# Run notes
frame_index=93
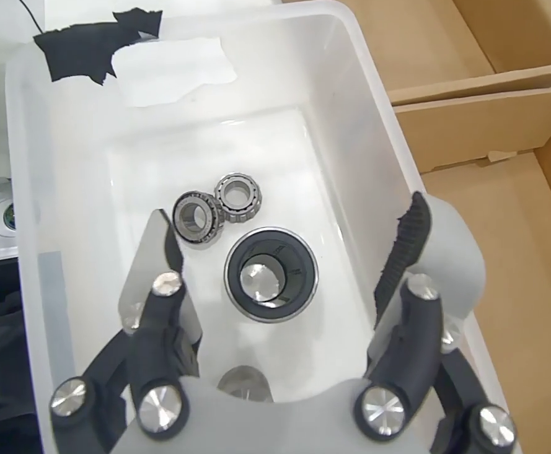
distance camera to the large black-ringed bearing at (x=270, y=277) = 0.185 meters.
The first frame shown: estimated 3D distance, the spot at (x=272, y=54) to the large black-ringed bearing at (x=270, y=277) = 0.149 meters.
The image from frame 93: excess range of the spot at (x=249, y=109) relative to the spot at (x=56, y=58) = 0.098 meters.
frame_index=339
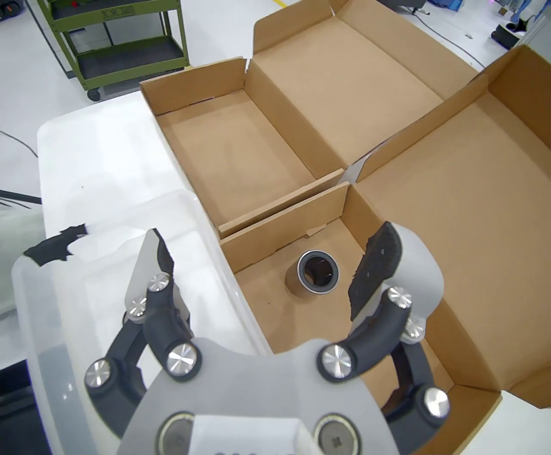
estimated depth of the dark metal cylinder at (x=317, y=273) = 0.263 meters.
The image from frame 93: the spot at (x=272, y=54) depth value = 0.194 meters.
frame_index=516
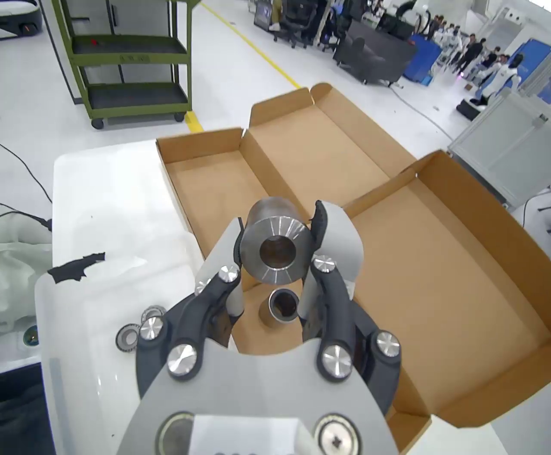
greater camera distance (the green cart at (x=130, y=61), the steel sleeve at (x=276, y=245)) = The green cart.
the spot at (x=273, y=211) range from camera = 0.112 meters.
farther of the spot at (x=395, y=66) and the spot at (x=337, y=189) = The spot at (x=395, y=66).
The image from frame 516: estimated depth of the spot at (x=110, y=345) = 0.285 meters.
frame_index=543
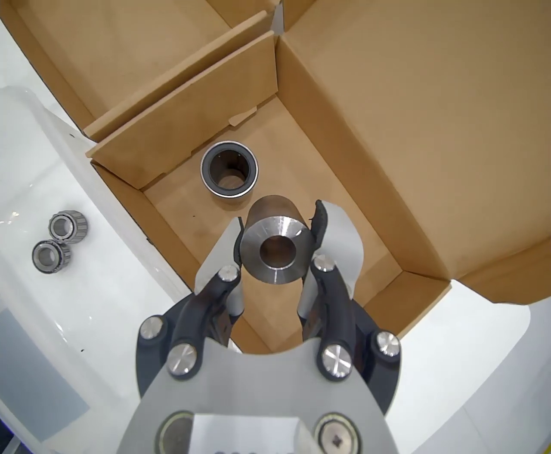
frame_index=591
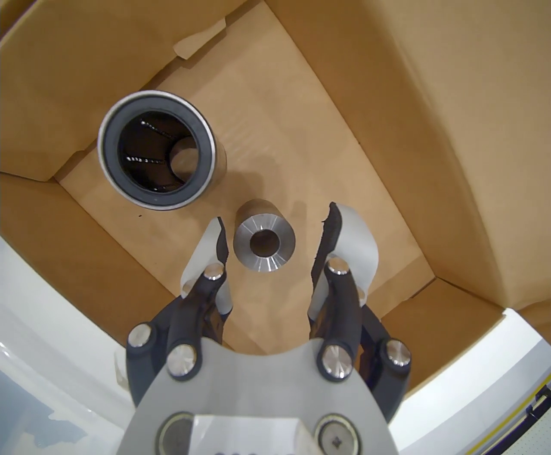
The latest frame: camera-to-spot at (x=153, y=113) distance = 0.087 meters.
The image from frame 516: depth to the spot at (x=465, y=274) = 0.280 meters.
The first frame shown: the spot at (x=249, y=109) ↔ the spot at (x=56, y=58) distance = 0.138 meters.
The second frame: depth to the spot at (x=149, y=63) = 1.195 meters.
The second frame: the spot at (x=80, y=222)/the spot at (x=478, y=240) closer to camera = The spot at (x=478, y=240).
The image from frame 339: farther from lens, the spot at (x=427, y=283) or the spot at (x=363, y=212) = The spot at (x=363, y=212).
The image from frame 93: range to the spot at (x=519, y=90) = 0.215 meters.
